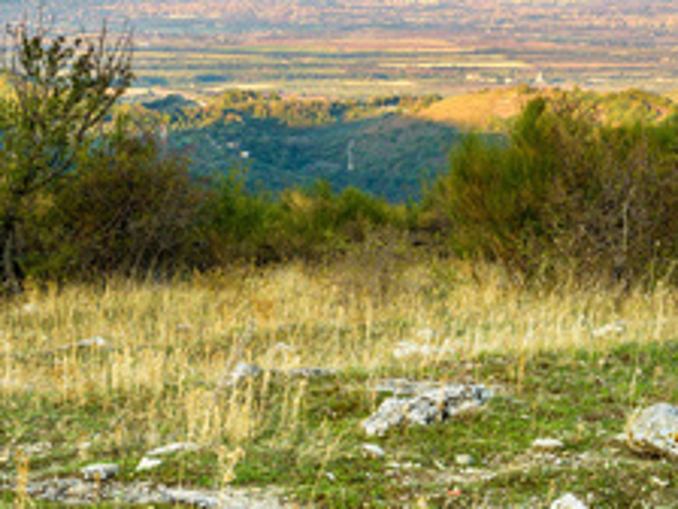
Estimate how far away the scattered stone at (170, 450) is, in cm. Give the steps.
Edges: (147, 453), (197, 444)
Real size ≈ 33.6 cm
Apparent size = sqrt((197 - 147)^2 + (453 - 444)^2) = 51 px
Focal length ≈ 750 px
Distance from the camera = focal length * real size / apparent size = 750 * 33.6 / 51 = 494.1 cm
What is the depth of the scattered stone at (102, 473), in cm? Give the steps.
Edges: (80, 472), (119, 472)
Real size ≈ 23.4 cm
Apparent size = 119 - 80 = 39 px
Distance from the camera = focal length * real size / apparent size = 750 * 23.4 / 39 = 450.0 cm
